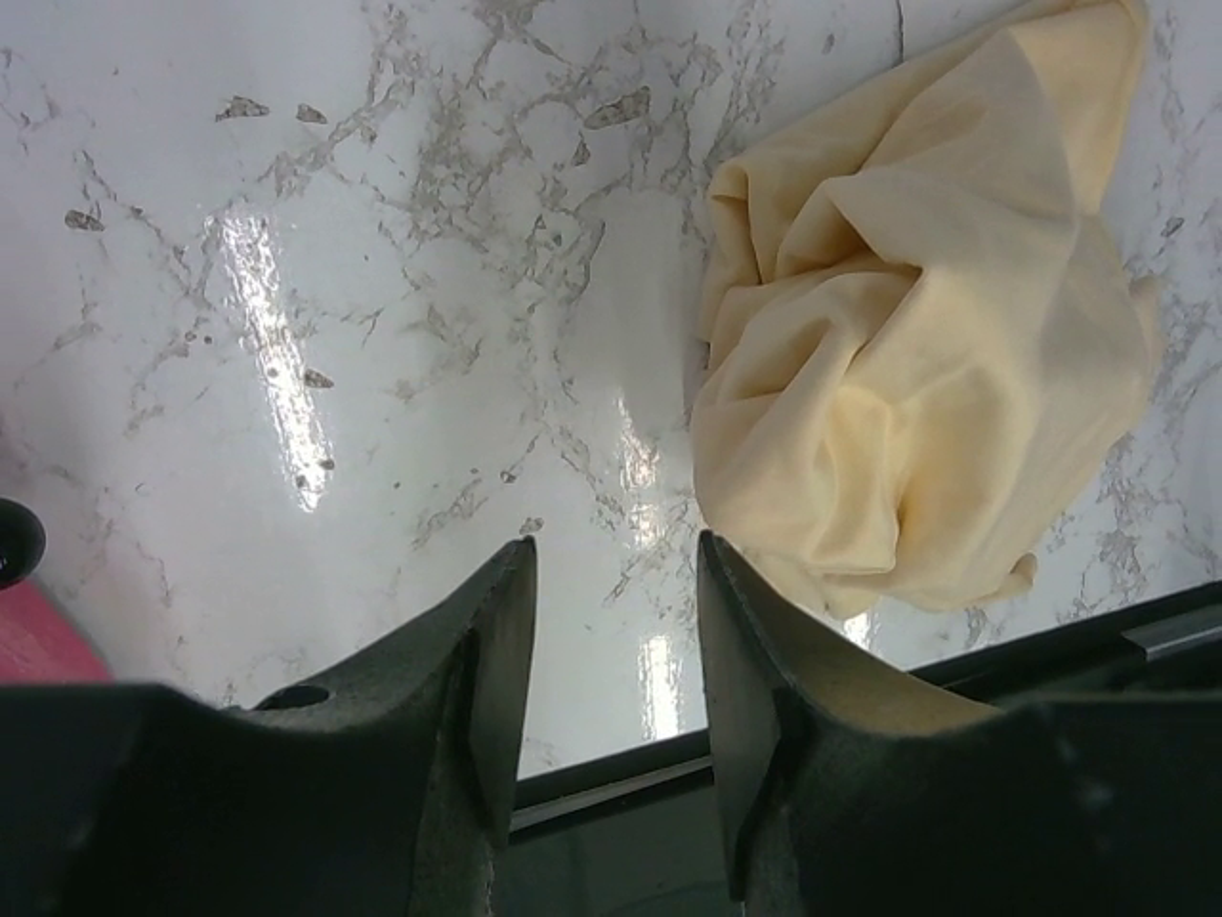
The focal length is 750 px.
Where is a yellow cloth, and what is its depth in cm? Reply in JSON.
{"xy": [927, 329], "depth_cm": 18.0}
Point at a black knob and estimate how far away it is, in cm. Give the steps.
Position in the image: (23, 535)
Edge pixels: (22, 507), (22, 579)
Span in pixels = 579 - 507 = 72 px
Actual span ≈ 2.3 cm
Distance from the camera = focal length * actual span / span in pixels = 750 * 2.3 / 72 = 24.0 cm
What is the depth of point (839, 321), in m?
0.192
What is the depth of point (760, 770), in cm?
8.0
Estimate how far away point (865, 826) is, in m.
0.055
